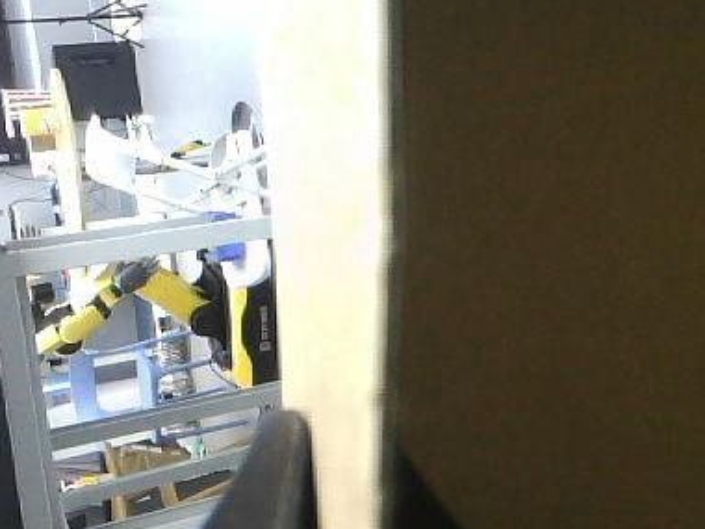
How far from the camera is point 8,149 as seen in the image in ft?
13.364

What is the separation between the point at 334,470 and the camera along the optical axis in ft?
0.354

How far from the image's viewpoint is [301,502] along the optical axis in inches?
3.70

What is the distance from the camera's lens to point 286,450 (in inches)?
4.05

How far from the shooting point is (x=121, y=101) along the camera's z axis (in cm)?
385.0

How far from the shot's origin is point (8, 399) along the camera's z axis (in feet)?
3.644
